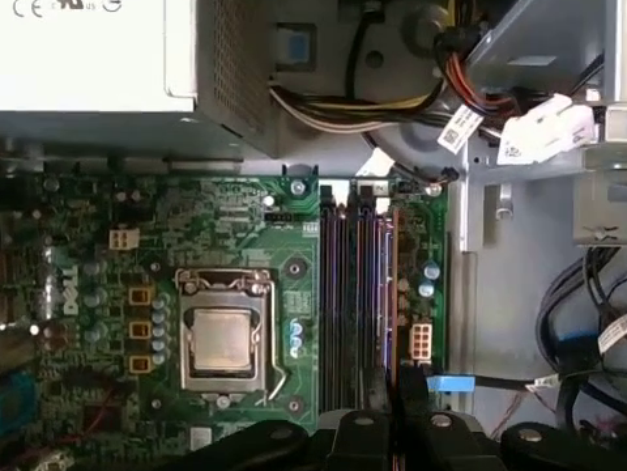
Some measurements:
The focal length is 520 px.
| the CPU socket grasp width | 0.049 m |
